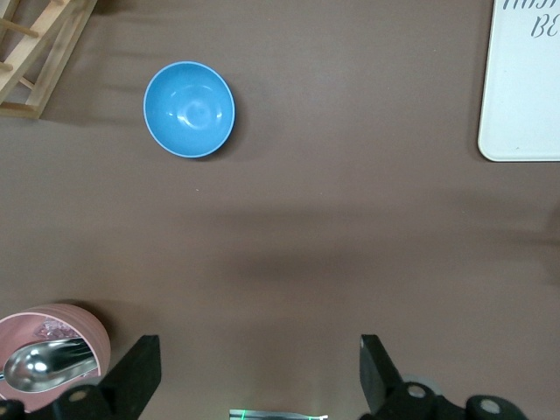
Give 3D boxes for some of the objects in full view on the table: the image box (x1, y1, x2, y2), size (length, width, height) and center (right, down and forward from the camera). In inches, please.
blue bowl: [144, 61, 235, 158], [5.2, 5.0, 1.8], [-5.2, -5.9, 20.4] in

